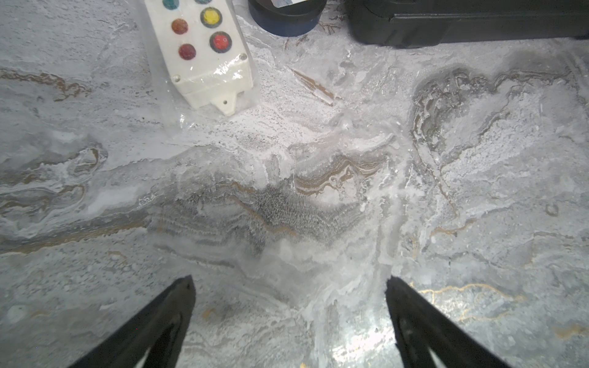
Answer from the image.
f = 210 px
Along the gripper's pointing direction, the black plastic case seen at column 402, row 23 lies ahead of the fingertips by 15.1 centimetres.
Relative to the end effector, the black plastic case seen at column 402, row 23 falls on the right.
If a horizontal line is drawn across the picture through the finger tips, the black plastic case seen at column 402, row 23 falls above it.
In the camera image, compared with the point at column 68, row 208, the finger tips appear lower.
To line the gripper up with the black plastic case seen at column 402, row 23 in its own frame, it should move 9.7 centimetres right and 11.6 centimetres up.
